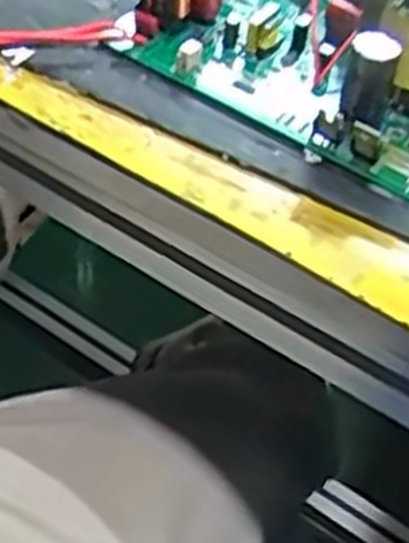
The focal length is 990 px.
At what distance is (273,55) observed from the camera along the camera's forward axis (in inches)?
15.20

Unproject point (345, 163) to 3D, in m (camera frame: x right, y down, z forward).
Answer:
(0.050, -0.039, 0.352)

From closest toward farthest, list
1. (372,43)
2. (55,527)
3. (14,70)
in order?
(372,43), (14,70), (55,527)

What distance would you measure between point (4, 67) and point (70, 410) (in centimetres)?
18.9

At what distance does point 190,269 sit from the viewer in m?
0.379

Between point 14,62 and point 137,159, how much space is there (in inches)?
3.01

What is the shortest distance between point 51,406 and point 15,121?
174 mm

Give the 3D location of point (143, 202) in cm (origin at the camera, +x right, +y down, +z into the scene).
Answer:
(-2.3, -2.6, 36.1)

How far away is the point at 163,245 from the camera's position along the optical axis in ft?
1.243

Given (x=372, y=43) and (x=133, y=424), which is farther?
(x=133, y=424)

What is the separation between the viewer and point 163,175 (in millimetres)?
351

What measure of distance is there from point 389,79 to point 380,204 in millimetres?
47

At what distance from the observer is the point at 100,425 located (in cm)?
48.8

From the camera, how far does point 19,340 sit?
4.029 feet

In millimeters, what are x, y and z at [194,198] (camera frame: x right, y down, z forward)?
(-4, -26, 346)

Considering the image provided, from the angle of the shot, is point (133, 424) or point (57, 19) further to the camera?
point (133, 424)

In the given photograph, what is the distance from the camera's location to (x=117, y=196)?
371 mm

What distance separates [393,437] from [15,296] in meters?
0.450

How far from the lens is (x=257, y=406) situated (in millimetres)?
926

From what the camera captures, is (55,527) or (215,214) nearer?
(215,214)

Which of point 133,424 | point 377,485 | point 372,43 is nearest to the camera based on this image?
point 372,43

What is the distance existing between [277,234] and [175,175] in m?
0.045

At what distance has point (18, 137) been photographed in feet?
1.267
